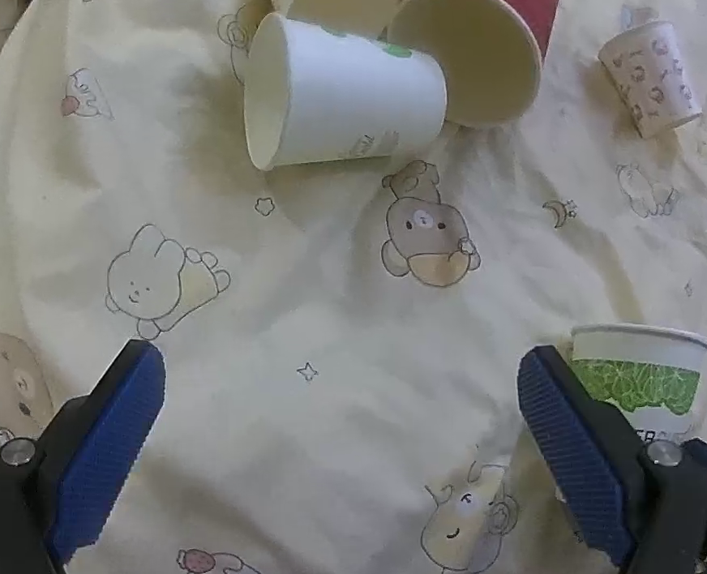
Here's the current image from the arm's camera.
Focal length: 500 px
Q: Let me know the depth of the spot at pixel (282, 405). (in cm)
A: 18.7 centimetres or so.
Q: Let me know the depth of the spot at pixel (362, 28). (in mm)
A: Approximately 229 millimetres.
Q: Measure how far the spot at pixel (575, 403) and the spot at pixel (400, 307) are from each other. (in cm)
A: Roughly 13.7 centimetres in a straight line.
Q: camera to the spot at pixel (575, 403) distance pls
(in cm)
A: 9.4 centimetres, roughly.
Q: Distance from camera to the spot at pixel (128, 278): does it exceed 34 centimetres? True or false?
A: false
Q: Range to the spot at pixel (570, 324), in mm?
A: 245 millimetres.
